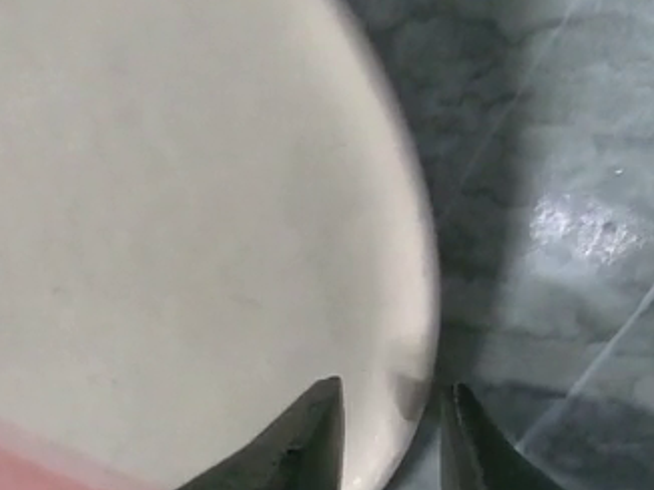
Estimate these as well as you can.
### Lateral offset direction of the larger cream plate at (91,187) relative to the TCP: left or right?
Left

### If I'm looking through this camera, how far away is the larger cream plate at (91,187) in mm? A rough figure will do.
154 millimetres

